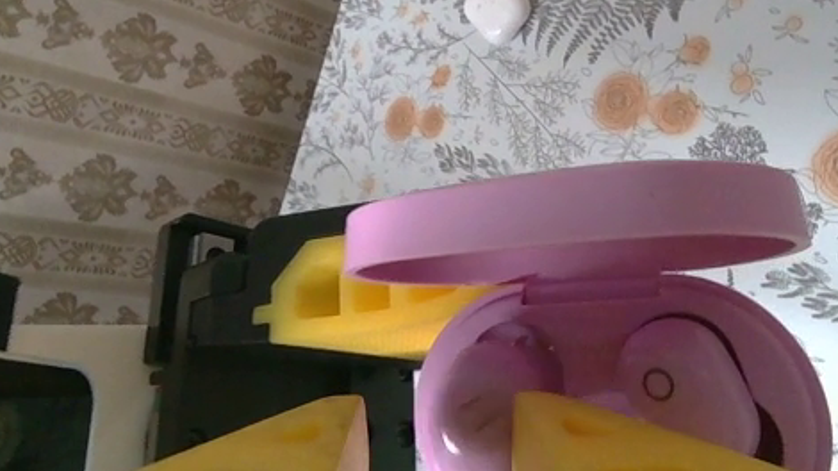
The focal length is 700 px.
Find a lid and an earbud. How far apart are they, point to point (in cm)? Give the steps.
Lid: at (646, 218), depth ≈ 7.2 cm
Earbud: at (678, 373), depth ≈ 9.1 cm
Offset in the image plane ≈ 2.4 cm
Depth offset = 9.1 - 7.2 = 1.9 cm
Total distance = sqrt(offset in the image plane^2 + depth offset^2) = sqrt(2.4^2 + 1.9^2) = 3.1 cm
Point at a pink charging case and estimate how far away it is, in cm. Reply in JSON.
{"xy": [594, 320], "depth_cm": 10.4}
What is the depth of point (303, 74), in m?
0.794
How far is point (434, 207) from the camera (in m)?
0.081
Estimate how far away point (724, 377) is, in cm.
9.1
